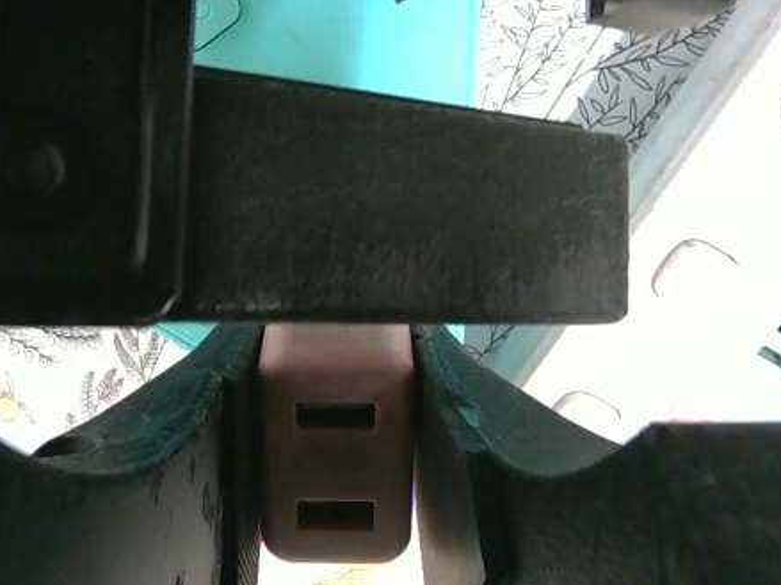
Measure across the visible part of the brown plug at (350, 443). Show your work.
True span ≈ 2.5 cm
Edges: (262, 443), (413, 443)
Apparent span = 413 - 262 = 151 px
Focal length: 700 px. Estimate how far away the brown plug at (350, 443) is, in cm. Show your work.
Distance = focal length · true span / apparent span = 700 · 2.5 / 151 = 11.6 cm
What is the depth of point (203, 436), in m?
0.084
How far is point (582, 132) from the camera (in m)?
0.077
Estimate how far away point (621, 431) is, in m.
0.158
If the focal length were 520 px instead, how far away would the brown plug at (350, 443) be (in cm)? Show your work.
Distance = focal length · true span / apparent span = 520 · 2.5 / 151 = 8.6 cm
